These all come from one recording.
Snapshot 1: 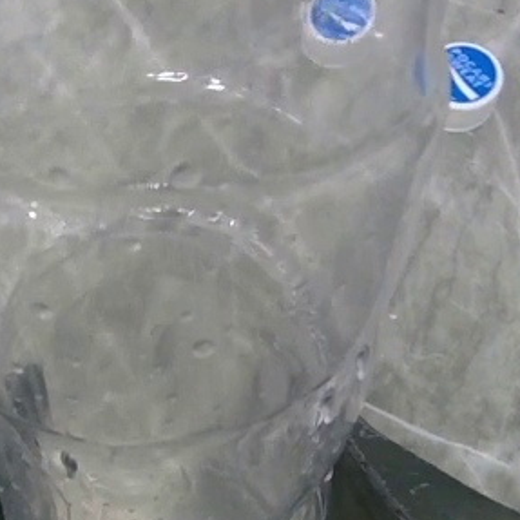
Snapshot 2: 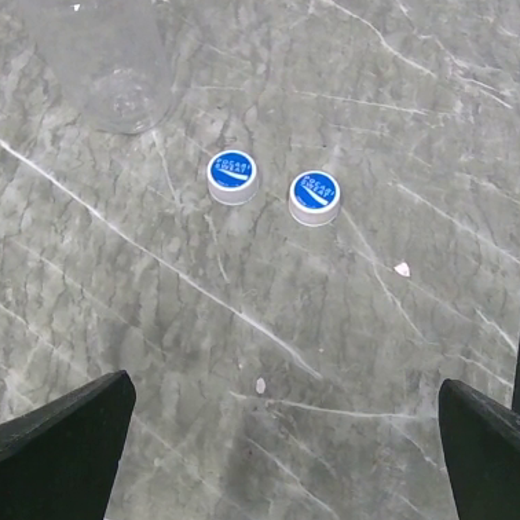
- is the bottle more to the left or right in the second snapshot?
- left
